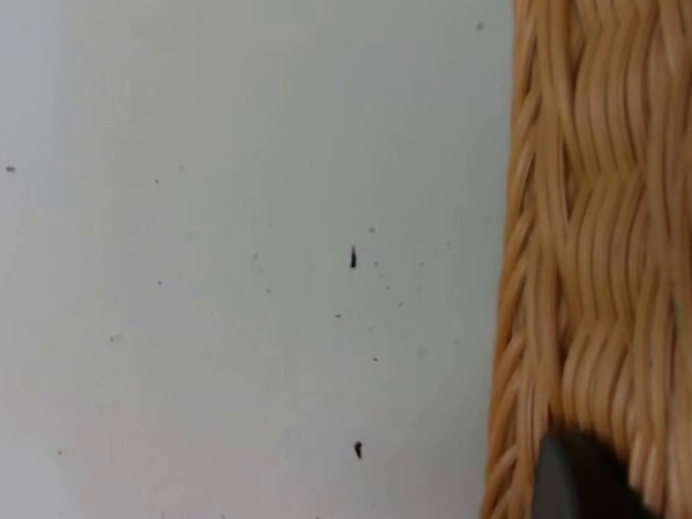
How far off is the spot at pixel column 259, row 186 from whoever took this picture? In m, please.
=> 0.183 meters
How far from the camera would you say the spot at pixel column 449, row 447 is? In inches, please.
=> 8.1 inches
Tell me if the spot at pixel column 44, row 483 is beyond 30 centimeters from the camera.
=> nope
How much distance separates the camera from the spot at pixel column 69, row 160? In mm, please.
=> 163 millimeters
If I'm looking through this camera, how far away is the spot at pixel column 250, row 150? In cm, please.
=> 18.1 centimeters
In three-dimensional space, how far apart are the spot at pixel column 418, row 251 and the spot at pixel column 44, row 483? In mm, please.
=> 110 millimeters
